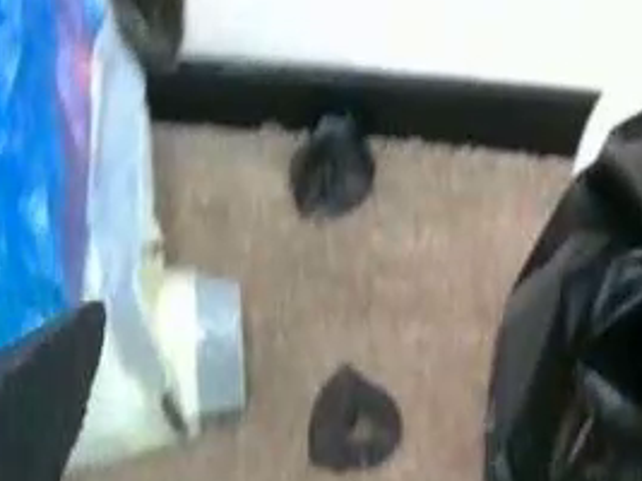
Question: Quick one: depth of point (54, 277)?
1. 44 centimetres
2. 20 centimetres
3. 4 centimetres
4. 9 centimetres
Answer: 1

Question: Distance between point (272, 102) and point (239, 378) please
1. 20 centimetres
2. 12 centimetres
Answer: 1

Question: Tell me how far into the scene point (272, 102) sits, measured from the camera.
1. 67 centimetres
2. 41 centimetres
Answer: 1

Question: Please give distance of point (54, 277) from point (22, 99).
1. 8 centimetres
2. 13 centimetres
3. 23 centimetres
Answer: 1

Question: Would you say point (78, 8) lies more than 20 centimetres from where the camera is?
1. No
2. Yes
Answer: 2

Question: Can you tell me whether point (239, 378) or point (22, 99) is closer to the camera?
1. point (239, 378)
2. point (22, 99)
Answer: 2

